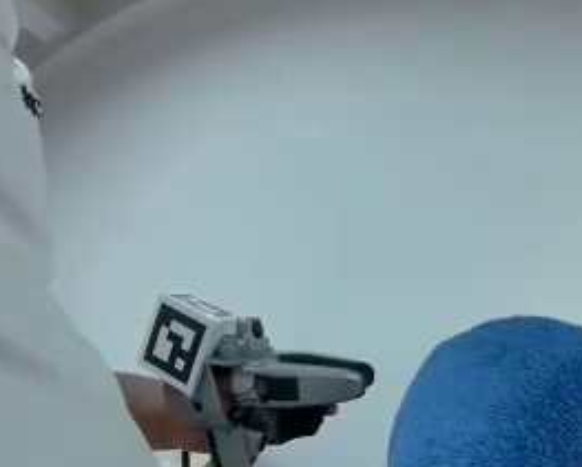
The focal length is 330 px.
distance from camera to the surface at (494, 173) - 43.5 in
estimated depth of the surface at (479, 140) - 45.1 in
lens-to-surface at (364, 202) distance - 49.2 in
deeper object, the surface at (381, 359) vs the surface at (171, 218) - the surface at (171, 218)
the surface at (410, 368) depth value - 43.4 in
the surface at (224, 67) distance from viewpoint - 61.1 in
